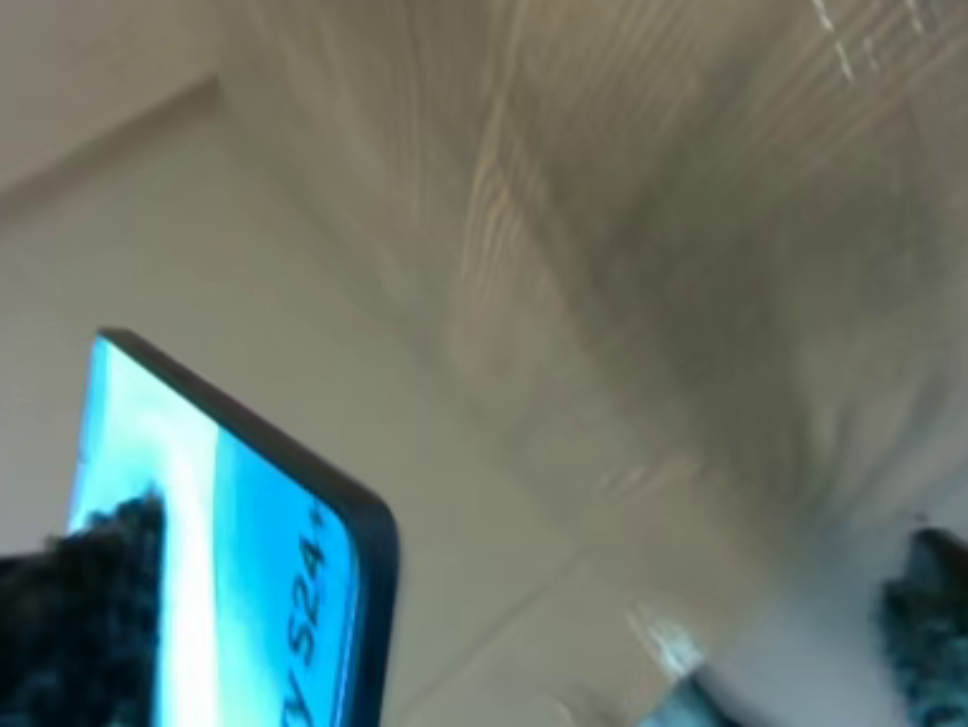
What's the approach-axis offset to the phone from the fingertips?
The phone: 26 mm.
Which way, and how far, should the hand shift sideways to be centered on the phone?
That's 40 mm to the left.
